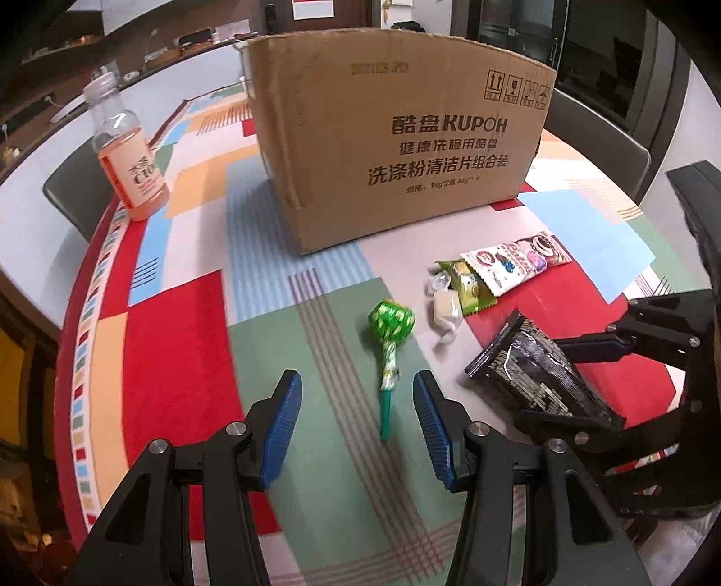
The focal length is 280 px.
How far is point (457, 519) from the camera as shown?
107mm

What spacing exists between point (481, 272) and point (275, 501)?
186 millimetres

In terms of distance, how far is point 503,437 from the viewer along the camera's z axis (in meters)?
0.069

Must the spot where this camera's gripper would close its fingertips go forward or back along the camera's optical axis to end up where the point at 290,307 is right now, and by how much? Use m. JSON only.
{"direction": "forward", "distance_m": 0.049}

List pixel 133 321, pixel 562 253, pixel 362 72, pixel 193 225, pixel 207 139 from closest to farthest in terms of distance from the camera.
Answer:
pixel 362 72, pixel 133 321, pixel 562 253, pixel 193 225, pixel 207 139

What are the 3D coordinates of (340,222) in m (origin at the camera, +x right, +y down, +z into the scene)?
(-0.012, -0.058, 0.185)

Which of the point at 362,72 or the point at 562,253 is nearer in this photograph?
the point at 362,72

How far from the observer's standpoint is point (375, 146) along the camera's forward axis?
0.144 m

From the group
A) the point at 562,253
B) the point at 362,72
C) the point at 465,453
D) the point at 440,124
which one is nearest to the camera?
the point at 465,453

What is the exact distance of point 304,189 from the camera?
151 millimetres

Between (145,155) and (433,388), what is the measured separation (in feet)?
1.161

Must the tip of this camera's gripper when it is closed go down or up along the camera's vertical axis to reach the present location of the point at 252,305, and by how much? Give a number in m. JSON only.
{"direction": "up", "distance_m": 0.036}

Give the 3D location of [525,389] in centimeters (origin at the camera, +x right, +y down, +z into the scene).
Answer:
(9.1, 4.5, 12.7)

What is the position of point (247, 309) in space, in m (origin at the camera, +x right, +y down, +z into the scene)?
(-0.075, 0.002, 0.179)

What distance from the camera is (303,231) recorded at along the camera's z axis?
17.7 cm

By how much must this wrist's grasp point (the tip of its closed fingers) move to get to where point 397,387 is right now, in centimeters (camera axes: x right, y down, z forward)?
(2.3, 1.1, 1.9)

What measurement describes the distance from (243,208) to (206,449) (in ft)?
0.770

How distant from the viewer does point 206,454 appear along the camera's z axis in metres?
0.062

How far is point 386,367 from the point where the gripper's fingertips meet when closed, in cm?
2.2

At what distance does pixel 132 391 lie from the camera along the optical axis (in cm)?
14.2

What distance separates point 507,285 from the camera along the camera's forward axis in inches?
6.68

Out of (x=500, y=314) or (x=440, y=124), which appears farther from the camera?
(x=500, y=314)

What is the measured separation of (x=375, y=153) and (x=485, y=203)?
140mm

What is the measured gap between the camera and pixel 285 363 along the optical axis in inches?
6.23

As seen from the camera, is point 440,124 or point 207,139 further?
point 207,139

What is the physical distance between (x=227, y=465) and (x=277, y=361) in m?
0.101

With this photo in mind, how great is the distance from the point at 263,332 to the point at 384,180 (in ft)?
0.414
